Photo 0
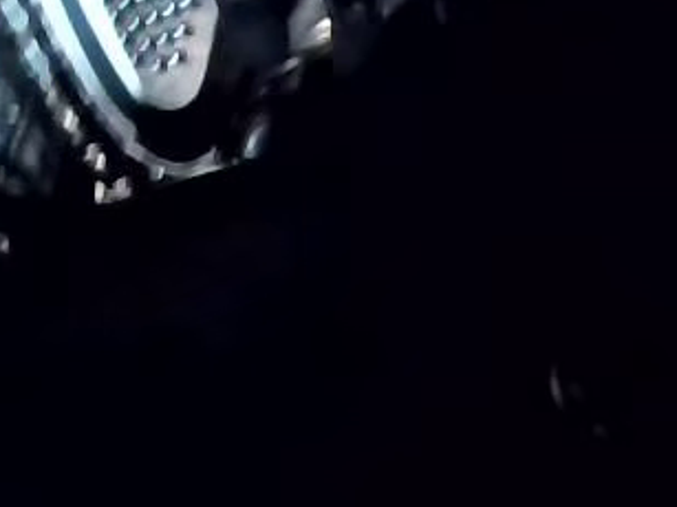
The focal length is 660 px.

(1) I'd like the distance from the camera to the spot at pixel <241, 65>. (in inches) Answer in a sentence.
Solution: The z-distance from the camera to the spot at pixel <241, 65> is 3.6 inches.
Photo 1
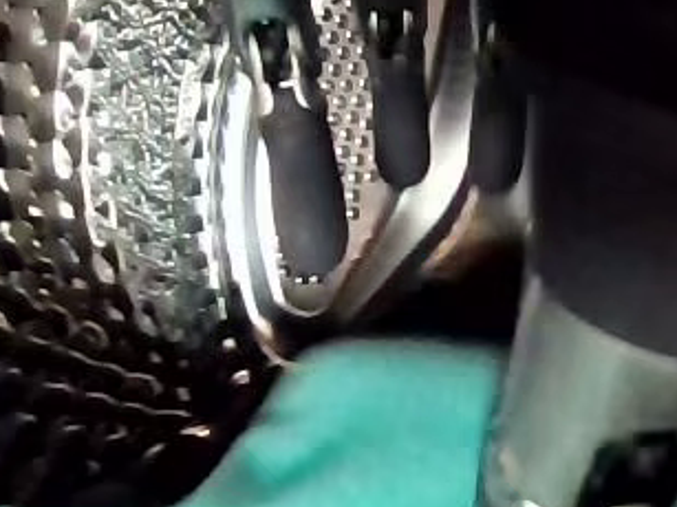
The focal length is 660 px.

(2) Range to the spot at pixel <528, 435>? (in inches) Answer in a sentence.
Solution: The camera is separated from the spot at pixel <528, 435> by 2.9 inches.
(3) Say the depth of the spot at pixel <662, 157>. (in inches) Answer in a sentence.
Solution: The camera sees the spot at pixel <662, 157> at a depth of 2.1 inches.
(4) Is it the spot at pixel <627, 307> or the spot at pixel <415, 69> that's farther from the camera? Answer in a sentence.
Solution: In this photo, of the spot at pixel <627, 307> and the spot at pixel <415, 69>, the more distant one is the spot at pixel <415, 69>.
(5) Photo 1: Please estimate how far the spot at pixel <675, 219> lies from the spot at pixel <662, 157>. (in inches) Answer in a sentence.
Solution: The 3D distance between the spot at pixel <675, 219> and the spot at pixel <662, 157> comes to 0.2 inches.
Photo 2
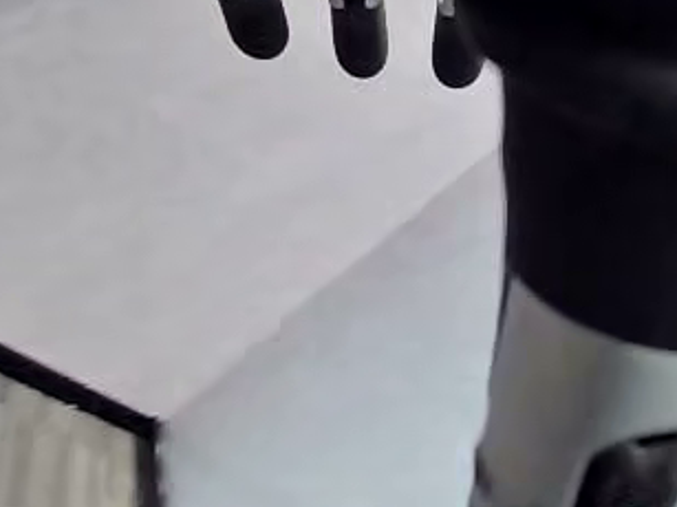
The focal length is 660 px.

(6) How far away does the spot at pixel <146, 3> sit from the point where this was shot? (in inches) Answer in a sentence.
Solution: The depth of the spot at pixel <146, 3> is 33.0 inches.
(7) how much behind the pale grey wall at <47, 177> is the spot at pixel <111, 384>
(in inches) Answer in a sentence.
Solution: Behind the pale grey wall at <47, 177>, at a greater camera distance, sits the spot at pixel <111, 384>, by 7.8 inches.
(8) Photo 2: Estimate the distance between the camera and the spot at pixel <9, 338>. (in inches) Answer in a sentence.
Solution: The picture puts the spot at pixel <9, 338> at a depth of 40.9 inches.
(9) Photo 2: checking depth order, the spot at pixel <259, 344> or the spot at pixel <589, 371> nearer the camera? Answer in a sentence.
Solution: Of the spot at pixel <259, 344> and the spot at pixel <589, 371>, nearest the camera position is the spot at pixel <589, 371>.
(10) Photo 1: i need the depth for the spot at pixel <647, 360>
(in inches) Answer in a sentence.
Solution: The camera is separated from the spot at pixel <647, 360> by 2.4 inches.
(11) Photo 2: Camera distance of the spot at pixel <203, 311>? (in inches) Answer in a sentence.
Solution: Looking through the camera, the spot at pixel <203, 311> is about 43.1 inches away.
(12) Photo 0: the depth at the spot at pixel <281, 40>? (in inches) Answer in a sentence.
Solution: The spot at pixel <281, 40> sits 3.4 inches from the camera.
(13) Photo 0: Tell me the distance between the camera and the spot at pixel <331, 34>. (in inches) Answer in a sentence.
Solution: The spot at pixel <331, 34> sits 3.3 inches from the camera.
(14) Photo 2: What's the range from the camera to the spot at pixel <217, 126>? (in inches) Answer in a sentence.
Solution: The camera is separated from the spot at pixel <217, 126> by 37.1 inches.
